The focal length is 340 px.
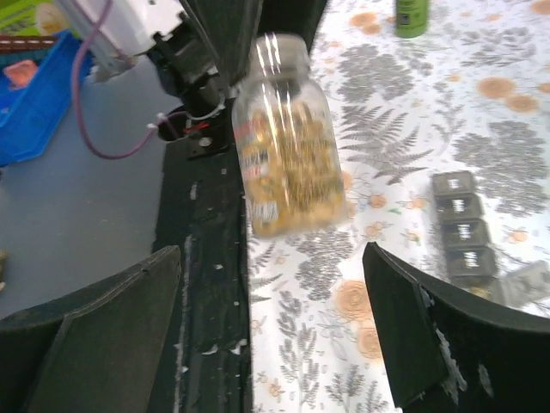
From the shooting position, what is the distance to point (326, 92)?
0.51 metres

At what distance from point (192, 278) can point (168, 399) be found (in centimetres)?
12.6

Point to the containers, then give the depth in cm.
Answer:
[464,237], 30.5 cm

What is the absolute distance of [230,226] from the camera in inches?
16.58

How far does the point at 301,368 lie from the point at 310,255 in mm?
114

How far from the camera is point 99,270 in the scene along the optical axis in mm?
444

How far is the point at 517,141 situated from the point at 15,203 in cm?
76.9

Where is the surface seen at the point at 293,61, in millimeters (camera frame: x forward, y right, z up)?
(157, 8, 69)

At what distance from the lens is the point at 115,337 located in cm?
9.0

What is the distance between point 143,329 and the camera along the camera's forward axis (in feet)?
0.35

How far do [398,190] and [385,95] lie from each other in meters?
0.17

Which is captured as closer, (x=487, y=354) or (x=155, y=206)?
(x=487, y=354)

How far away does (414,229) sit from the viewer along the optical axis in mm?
347

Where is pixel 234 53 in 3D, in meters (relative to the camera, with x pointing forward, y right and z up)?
(0.154, -0.019, 0.072)

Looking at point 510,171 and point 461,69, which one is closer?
point 510,171

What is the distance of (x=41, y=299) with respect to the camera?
44.6 centimetres

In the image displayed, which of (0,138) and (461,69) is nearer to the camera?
(461,69)

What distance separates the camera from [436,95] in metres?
0.44
